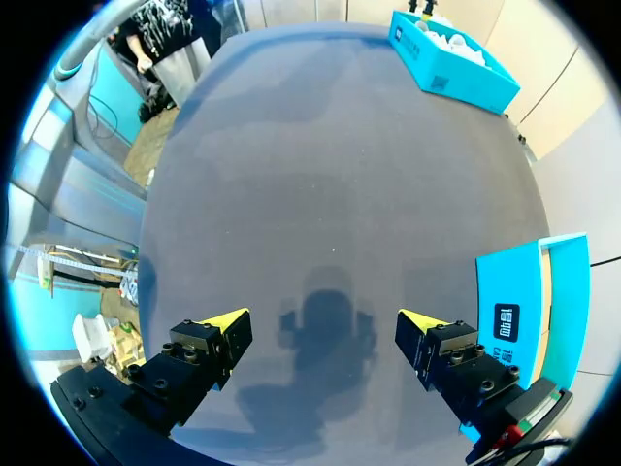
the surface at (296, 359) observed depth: 25.5 cm
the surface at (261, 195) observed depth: 30.9 cm
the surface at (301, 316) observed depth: 27.0 cm
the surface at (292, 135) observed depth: 33.4 cm
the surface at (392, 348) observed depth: 25.5 cm
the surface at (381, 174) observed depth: 31.3 cm
